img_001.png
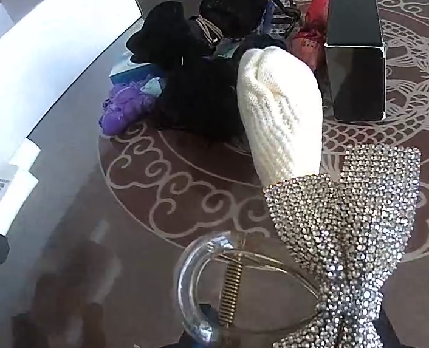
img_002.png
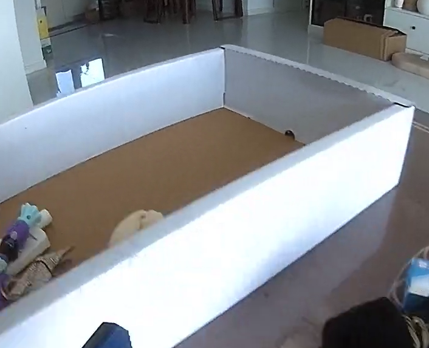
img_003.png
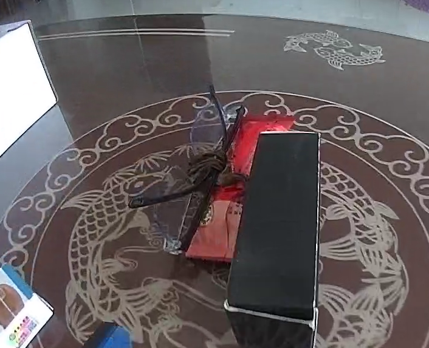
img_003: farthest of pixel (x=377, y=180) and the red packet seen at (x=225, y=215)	pixel (x=377, y=180)
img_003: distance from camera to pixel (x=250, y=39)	16.7 inches
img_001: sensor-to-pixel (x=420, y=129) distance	8.1 inches
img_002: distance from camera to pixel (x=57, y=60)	135.1 inches
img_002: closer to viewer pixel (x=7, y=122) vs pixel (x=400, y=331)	pixel (x=400, y=331)
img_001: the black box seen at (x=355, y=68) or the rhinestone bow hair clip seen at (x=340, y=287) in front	the rhinestone bow hair clip
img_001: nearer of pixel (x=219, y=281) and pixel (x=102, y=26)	pixel (x=219, y=281)
